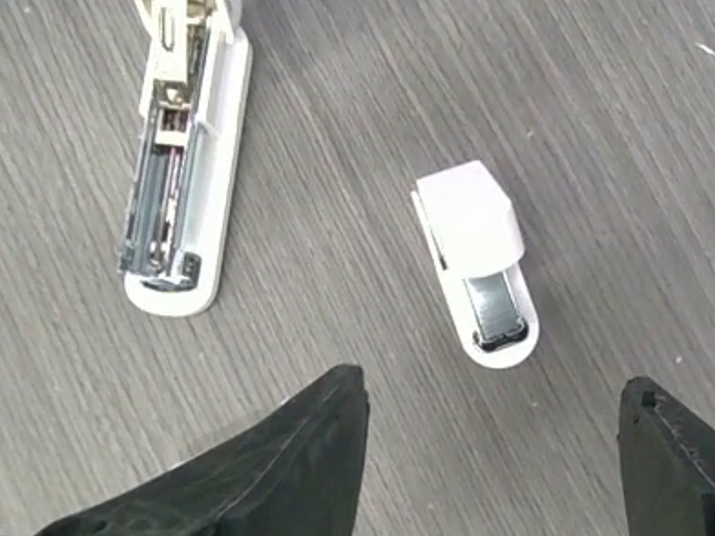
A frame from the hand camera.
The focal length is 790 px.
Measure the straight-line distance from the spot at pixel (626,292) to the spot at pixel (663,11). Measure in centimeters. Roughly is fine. 11
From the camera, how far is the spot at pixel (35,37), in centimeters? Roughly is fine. 31
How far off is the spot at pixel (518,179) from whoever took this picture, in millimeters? 278
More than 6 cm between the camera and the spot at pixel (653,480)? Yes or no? yes
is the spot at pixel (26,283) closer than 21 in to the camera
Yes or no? yes
